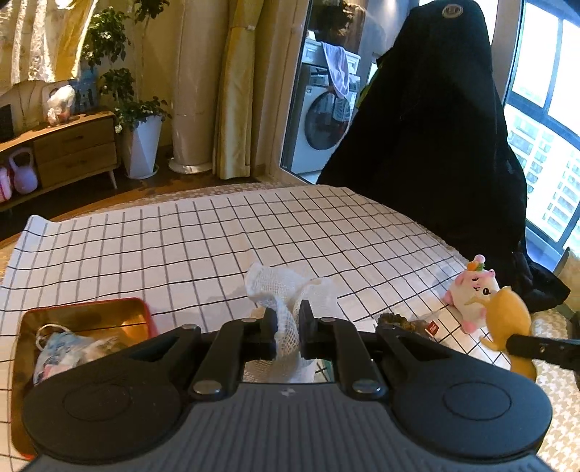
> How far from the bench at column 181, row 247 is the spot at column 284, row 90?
About 136.8 cm
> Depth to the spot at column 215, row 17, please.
About 112.8 cm
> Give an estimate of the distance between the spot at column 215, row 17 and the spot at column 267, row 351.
About 174.2 cm
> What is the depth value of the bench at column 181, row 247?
About 44.8 cm
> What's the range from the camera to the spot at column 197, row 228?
About 49.6 cm
